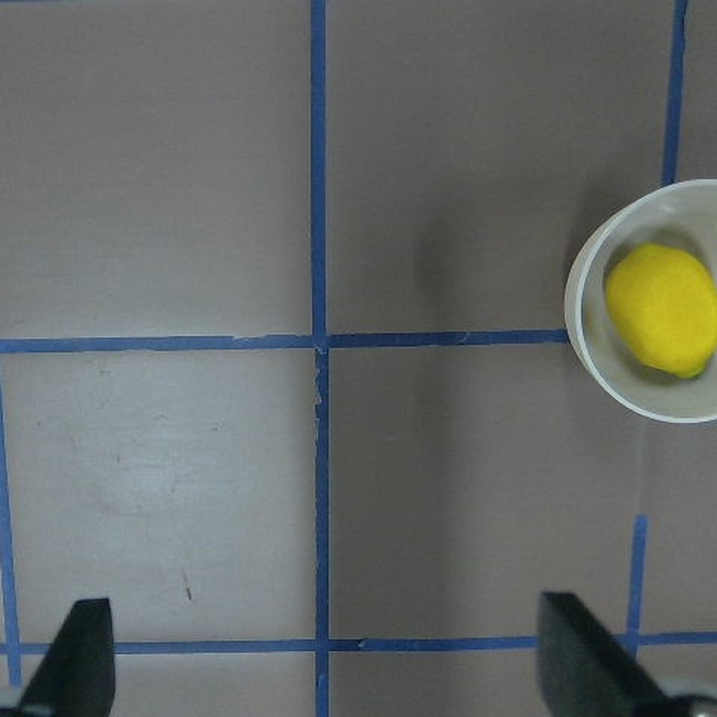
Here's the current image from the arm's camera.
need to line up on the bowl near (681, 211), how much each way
265 mm to the right, then 125 mm up.
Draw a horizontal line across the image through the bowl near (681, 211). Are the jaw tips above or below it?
Below.
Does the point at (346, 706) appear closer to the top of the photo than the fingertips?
No.
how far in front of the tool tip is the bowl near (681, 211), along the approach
314 mm.
